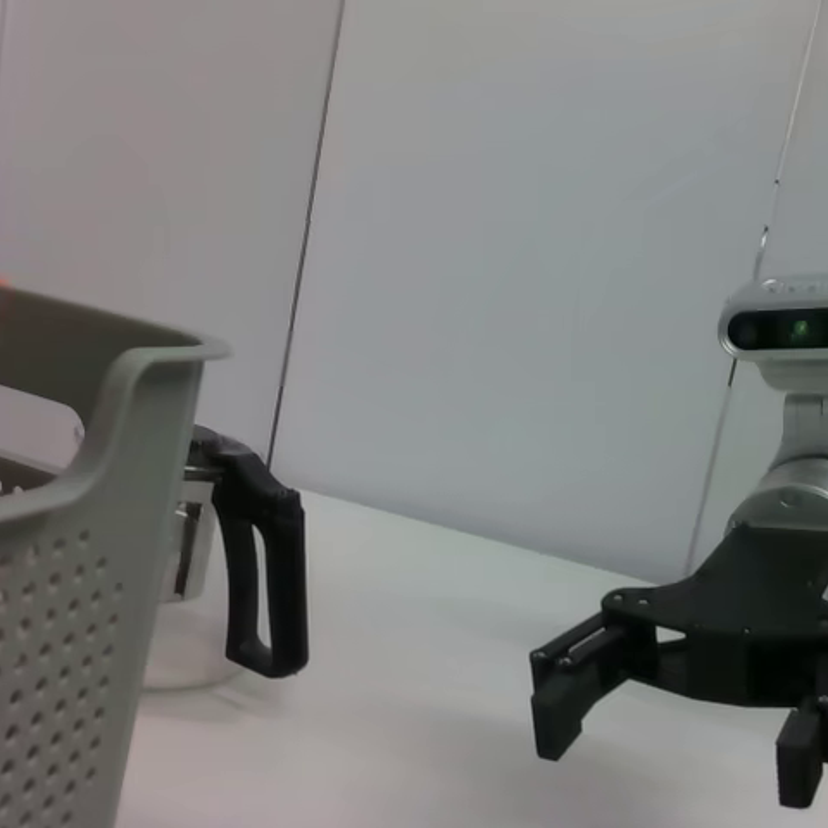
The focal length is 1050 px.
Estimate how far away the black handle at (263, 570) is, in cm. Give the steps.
Actual size ≈ 11.1 cm
Edge pixels: (249, 450), (276, 676)
Apparent size = √((276 - 249)² + (676 - 450)²) = 228 px
Distance = focal length × actual size / apparent size = 1050 × 11.1 / 228 = 51.1 cm
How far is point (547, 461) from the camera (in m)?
0.914
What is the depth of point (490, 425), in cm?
91.8
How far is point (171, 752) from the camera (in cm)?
46.6
